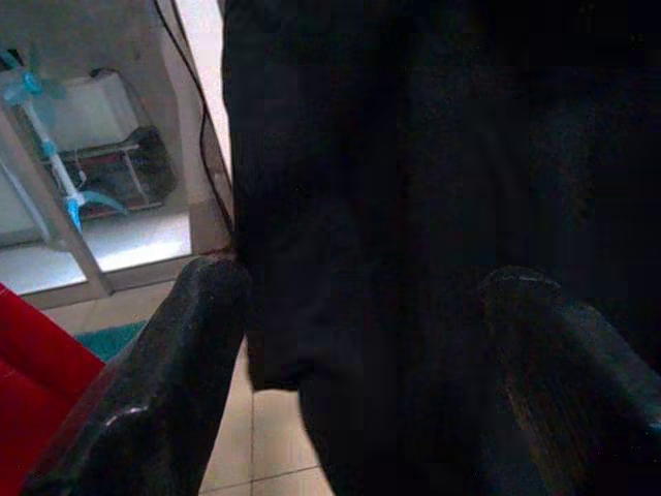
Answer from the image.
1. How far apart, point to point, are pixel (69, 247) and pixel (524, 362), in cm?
122.9
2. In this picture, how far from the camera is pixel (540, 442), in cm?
7.7
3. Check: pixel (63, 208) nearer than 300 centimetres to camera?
yes
